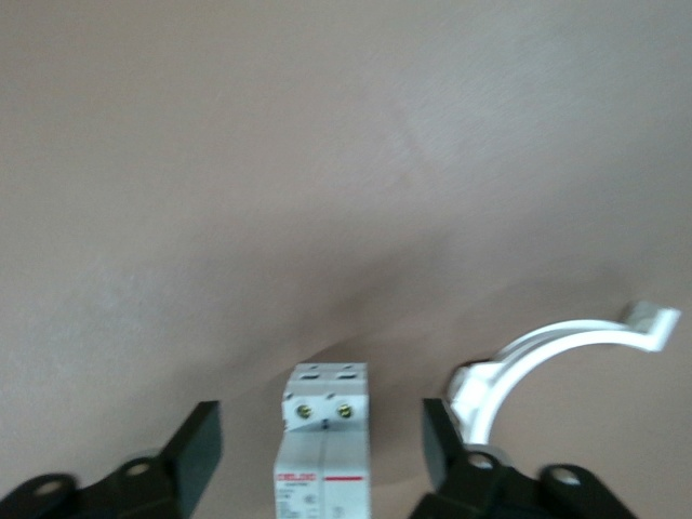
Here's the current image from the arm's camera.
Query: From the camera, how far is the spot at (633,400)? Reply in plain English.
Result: Along the camera's viewing axis, the spot at (633,400) is 8.5 in out.
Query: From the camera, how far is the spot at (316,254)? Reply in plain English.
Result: Along the camera's viewing axis, the spot at (316,254) is 8.2 in out.
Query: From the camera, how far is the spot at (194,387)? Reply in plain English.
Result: Along the camera's viewing axis, the spot at (194,387) is 8.7 in out.
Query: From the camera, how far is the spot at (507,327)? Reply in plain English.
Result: Along the camera's viewing axis, the spot at (507,327) is 8.3 in out.
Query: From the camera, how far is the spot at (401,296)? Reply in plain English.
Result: Along the camera's viewing axis, the spot at (401,296) is 8.3 in out.
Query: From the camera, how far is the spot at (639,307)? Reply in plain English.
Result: Along the camera's viewing axis, the spot at (639,307) is 8.2 in out.
